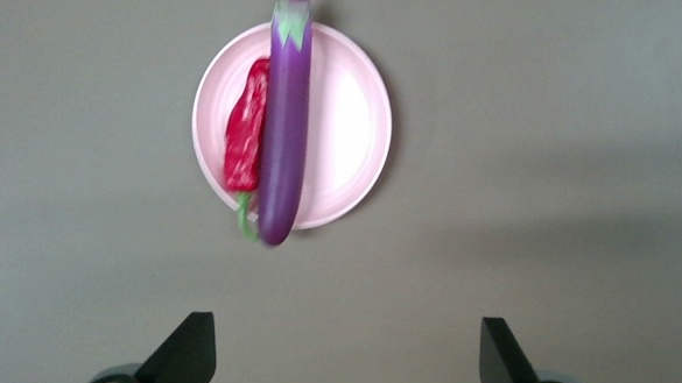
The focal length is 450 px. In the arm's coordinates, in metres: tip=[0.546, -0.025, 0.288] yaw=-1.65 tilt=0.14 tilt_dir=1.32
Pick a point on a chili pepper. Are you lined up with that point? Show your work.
Chili pepper: at (245, 129)
Where the gripper would land: (407, 215)
Offset right in the picture ~ -0.146 m
Offset up in the picture ~ 0.088 m
Picture right, in the arm's axes = (cos(yaw), sin(yaw)) = (cos(-1.65), sin(-1.65)) = (-0.079, -0.997)
Picture up, in the arm's axes = (-sin(yaw), cos(yaw)) = (0.997, -0.079)
Move = offset right * picture right + offset up * picture up = -0.146 * (-0.079, -0.997) + 0.088 * (0.997, -0.079) = (0.099, 0.139) m
Target = tip + move = (0.546, -0.025) + (0.099, 0.139) = (0.645, 0.114) m
Length of the move = sqrt(0.099**2 + 0.139**2) = 0.171 m
Lined up (within 0.02 m)? 0.171 >= 0.02, so no
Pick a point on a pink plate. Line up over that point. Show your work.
Pink plate: at (351, 108)
Where the gripper would land: (407, 215)
Offset right in the picture ~ -0.052 m
Offset up in the picture ~ 0.107 m
Picture right, in the arm's axes = (cos(yaw), sin(yaw)) = (cos(-1.65), sin(-1.65)) = (-0.079, -0.997)
Picture up, in the arm's axes = (-sin(yaw), cos(yaw)) = (0.997, -0.079)
Move = offset right * picture right + offset up * picture up = -0.052 * (-0.079, -0.997) + 0.107 * (0.997, -0.079) = (0.111, 0.043) m
Target = tip + move = (0.546, -0.025) + (0.111, 0.043) = (0.657, 0.018) m
Length of the move = sqrt(0.111**2 + 0.043**2) = 0.119 m
Lined up to begin with (within 0.02 m)? 0.119 >= 0.02, so no
